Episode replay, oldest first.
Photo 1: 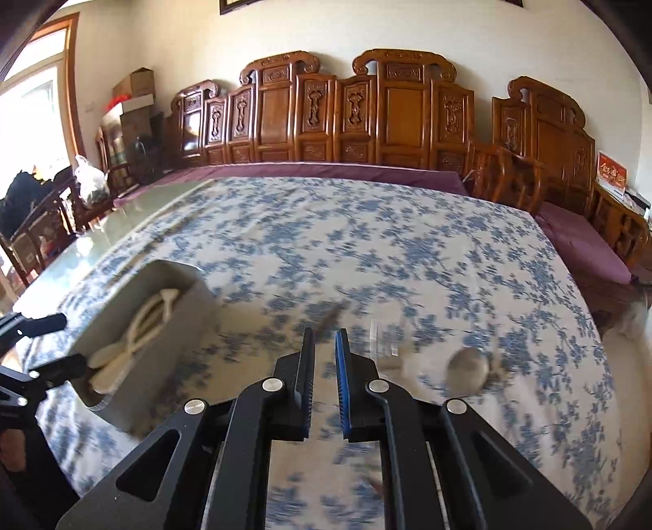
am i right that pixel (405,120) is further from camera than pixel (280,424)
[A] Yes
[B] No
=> A
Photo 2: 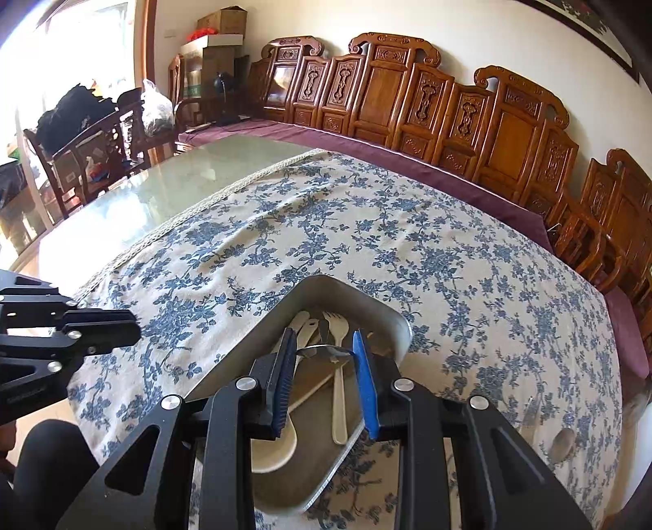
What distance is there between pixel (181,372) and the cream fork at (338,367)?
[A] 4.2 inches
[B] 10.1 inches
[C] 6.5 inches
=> C
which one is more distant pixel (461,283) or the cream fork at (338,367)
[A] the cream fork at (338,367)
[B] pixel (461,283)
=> B
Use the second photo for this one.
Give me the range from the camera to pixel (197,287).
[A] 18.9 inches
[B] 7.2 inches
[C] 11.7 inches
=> C
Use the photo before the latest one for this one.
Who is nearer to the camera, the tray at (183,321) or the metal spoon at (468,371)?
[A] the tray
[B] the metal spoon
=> B
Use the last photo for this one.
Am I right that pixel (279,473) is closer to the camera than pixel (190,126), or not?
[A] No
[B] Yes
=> B
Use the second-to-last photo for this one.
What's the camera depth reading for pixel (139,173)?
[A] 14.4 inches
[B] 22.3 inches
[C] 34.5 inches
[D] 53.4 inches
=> D
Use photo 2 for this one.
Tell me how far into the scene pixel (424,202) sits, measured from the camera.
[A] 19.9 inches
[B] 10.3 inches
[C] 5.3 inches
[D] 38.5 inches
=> A
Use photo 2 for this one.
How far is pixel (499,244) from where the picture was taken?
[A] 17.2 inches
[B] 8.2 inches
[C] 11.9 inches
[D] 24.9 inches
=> A
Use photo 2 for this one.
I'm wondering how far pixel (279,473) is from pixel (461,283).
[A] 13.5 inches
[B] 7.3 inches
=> A
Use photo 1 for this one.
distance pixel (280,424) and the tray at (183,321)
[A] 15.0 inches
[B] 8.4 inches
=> B
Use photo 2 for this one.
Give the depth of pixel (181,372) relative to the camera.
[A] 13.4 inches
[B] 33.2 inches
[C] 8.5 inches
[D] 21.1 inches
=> C
